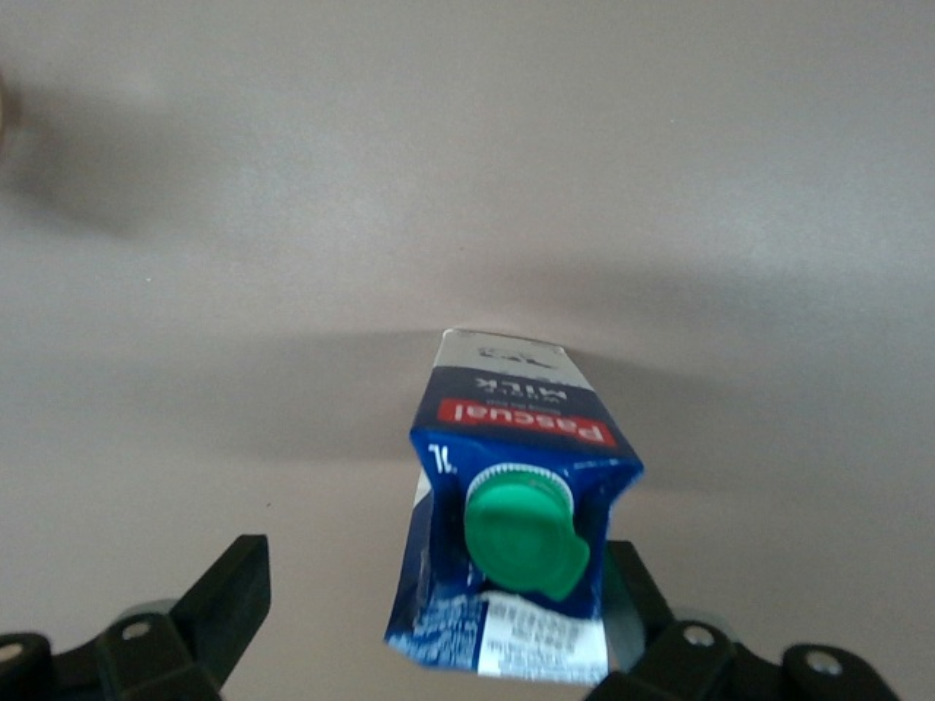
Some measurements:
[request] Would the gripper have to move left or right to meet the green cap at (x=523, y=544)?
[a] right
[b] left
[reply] a
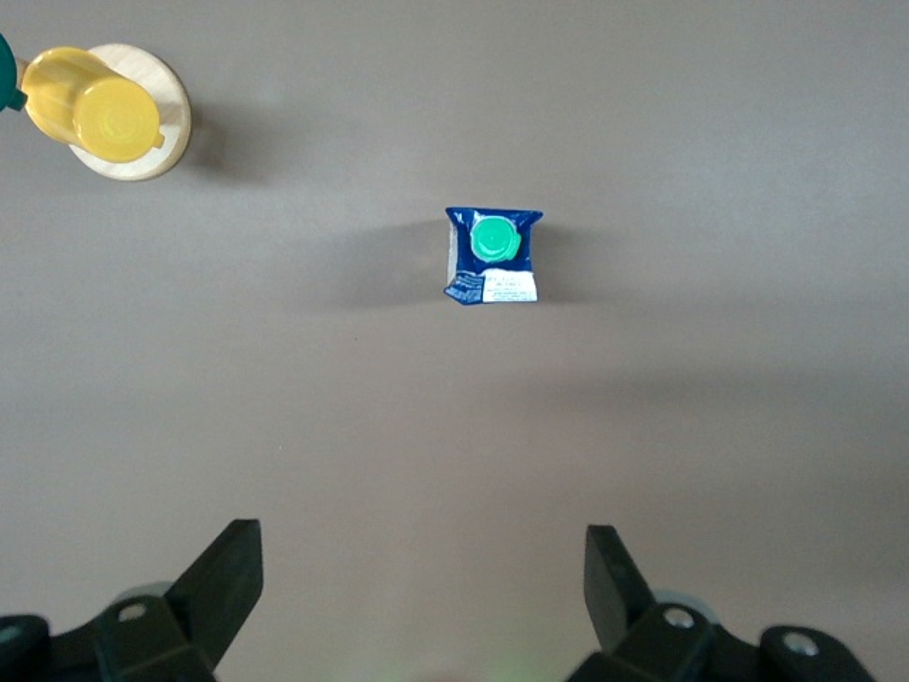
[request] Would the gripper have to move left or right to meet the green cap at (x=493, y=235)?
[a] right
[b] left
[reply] a
